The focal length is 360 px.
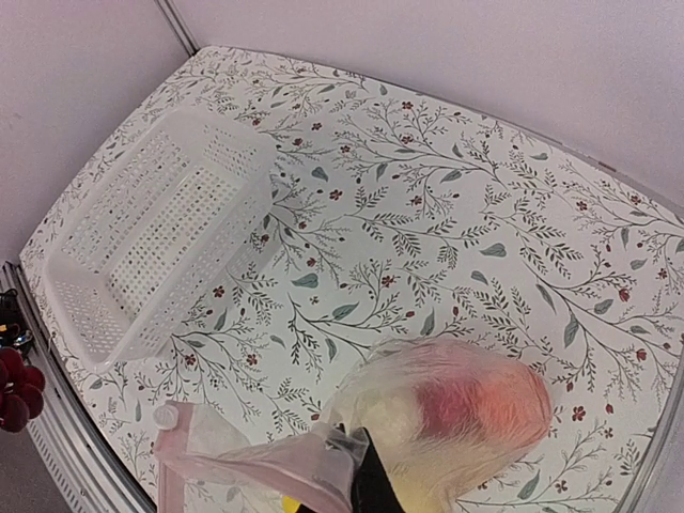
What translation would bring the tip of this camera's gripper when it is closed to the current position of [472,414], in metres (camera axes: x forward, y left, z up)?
(0.198, -0.115, -0.091)

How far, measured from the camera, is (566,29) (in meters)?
0.312

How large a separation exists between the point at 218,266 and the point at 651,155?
0.599 metres

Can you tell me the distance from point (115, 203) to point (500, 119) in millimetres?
609

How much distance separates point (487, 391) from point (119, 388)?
1.536ft

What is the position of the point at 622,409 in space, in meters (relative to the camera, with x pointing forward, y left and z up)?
(0.287, -0.300, -0.167)

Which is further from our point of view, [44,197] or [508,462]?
[44,197]

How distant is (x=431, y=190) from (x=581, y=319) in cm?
24.4

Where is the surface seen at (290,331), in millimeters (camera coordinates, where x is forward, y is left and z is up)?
(412, 61, -90)

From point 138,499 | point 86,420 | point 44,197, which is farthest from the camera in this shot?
point 44,197

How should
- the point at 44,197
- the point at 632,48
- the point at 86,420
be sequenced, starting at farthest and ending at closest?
1. the point at 44,197
2. the point at 86,420
3. the point at 632,48

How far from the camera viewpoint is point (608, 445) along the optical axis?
0.276 meters

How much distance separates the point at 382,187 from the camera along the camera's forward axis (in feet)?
1.548

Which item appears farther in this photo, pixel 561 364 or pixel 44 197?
pixel 44 197

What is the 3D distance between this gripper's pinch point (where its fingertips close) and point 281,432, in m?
0.310

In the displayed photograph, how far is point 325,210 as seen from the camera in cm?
47.5

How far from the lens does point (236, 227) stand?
1.384ft

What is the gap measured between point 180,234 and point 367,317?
309 mm

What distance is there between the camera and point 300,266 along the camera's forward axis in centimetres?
44.6

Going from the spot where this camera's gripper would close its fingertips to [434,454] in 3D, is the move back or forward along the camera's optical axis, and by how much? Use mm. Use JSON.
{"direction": "forward", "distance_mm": 190}

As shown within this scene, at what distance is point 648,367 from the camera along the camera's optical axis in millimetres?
297

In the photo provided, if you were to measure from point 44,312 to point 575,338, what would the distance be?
2.748ft

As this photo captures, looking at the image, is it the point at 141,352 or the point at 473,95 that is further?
the point at 473,95

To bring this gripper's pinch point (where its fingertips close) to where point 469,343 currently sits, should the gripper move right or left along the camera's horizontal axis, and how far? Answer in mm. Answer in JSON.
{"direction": "right", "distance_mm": 131}

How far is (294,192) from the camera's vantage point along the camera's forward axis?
498 millimetres

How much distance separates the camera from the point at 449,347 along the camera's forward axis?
1.150 feet

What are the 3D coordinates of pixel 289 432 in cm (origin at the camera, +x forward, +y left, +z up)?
(36.0, 5.9, -19.3)
